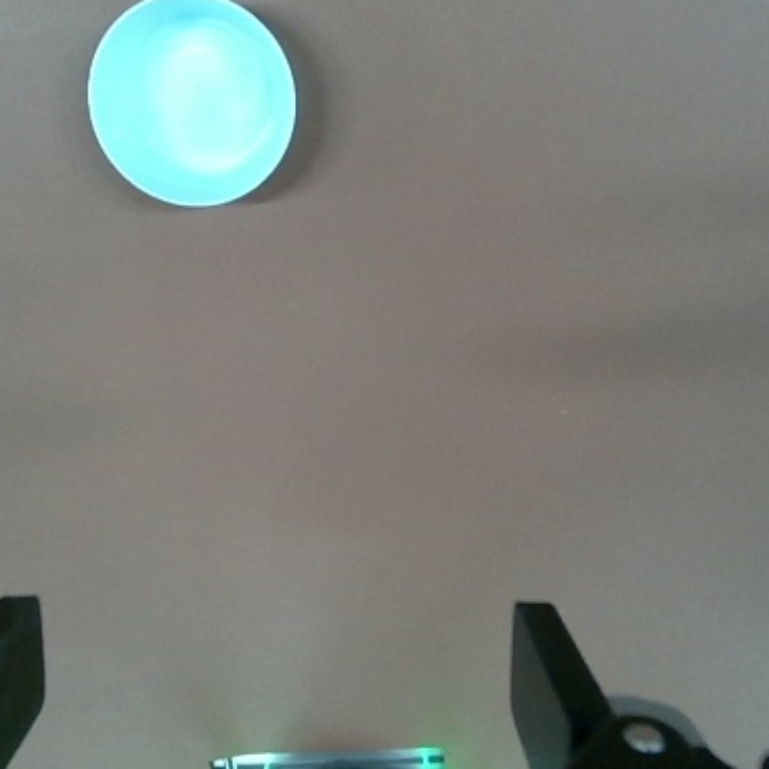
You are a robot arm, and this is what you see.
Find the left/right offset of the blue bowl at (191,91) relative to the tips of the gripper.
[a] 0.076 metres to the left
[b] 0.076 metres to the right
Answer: a
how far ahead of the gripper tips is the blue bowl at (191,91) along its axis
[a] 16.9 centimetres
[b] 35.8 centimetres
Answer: b
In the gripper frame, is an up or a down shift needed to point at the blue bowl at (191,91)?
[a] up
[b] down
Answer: a
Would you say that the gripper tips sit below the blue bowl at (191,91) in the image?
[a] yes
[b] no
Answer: a
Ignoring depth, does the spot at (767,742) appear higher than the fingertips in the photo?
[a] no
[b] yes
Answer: a
